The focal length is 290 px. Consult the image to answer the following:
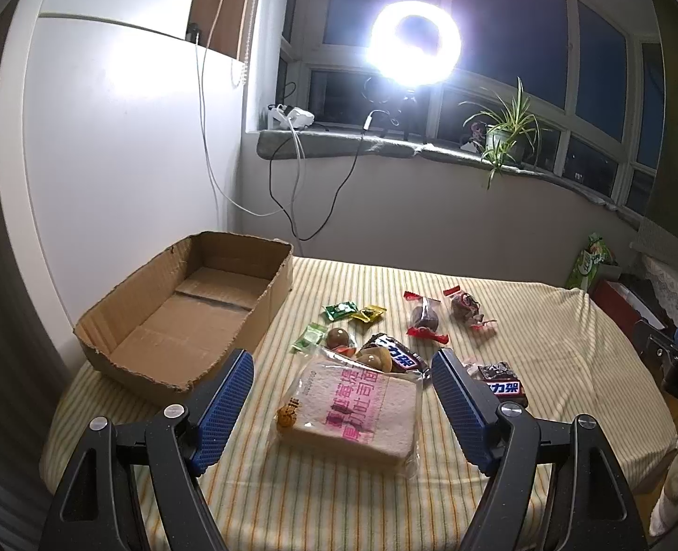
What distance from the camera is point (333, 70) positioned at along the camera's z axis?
1.199 metres

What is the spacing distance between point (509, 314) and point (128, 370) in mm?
482

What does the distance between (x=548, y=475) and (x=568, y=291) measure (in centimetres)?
42.5

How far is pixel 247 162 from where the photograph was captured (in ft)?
2.344

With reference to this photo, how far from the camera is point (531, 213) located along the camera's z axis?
74.3 centimetres

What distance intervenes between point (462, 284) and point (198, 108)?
0.586 m

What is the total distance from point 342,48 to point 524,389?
154.0cm

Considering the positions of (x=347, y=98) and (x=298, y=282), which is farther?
(x=347, y=98)

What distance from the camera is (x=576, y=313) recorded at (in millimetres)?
401

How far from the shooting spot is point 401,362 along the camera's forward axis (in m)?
0.281

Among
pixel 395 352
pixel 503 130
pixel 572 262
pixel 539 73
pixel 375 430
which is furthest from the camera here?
pixel 539 73

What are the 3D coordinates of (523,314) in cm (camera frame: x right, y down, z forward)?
(29.7, 6.3, 39.1)

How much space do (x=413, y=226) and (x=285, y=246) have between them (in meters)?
0.502

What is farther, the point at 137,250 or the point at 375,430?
the point at 137,250

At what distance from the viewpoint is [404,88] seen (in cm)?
76.1

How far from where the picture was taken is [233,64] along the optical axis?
1.687 feet

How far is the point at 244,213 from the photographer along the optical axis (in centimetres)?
79.1

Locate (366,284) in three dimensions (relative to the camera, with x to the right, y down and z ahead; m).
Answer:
(0.041, 0.013, 0.435)

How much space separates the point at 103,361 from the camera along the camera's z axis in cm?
18.3

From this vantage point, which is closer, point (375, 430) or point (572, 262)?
point (375, 430)

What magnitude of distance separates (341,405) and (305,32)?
62.04 inches

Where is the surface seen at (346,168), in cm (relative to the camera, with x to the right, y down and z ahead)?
(1.8, -27.9, 71.9)

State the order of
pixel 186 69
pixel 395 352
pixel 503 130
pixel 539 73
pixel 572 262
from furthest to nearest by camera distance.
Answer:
pixel 539 73
pixel 572 262
pixel 503 130
pixel 186 69
pixel 395 352
